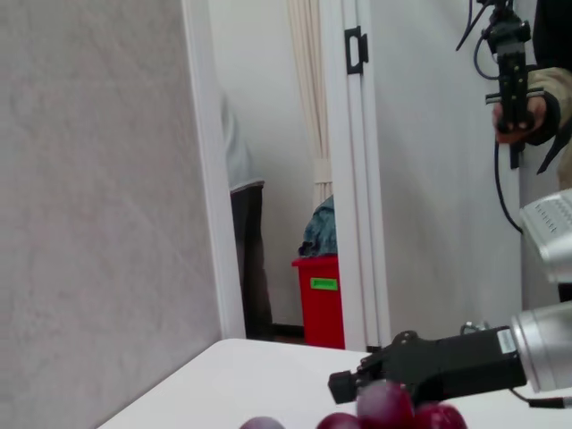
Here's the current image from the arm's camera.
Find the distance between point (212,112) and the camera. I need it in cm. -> ~87.6 centimeters
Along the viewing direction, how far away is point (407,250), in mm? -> ~1776 millimeters
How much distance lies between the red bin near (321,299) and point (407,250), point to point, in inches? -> ~14.6 inches
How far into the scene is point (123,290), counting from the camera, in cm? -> ~69.8 centimeters
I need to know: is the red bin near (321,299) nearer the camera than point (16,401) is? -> no
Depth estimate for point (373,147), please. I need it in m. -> ~1.644 meters
